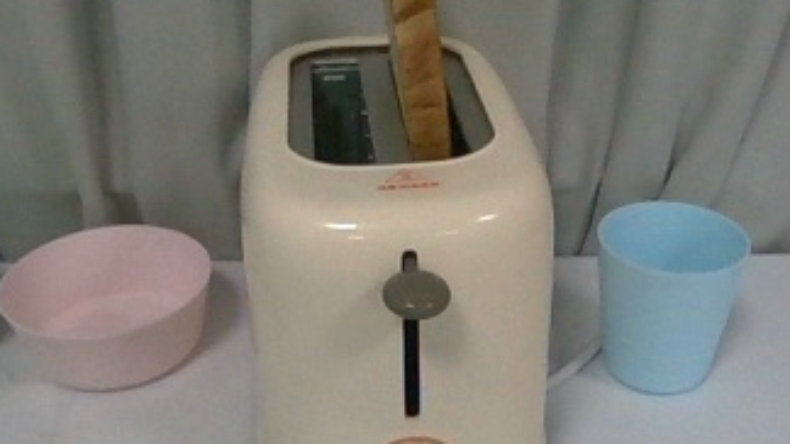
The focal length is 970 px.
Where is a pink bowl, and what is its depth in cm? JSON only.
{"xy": [106, 306], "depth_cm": 58.8}
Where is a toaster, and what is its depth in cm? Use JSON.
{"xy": [398, 274], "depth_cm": 35.9}
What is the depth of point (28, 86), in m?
0.560
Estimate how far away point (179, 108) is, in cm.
55.6
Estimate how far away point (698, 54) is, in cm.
54.2
